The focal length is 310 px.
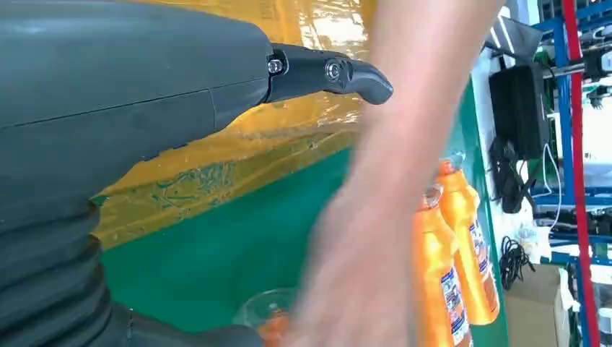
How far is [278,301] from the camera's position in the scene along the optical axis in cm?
25.8

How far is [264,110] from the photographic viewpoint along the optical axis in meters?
0.266

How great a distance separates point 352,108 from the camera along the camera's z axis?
1.173ft

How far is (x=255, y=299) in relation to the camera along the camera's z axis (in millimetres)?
252

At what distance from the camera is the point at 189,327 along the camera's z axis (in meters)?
0.213
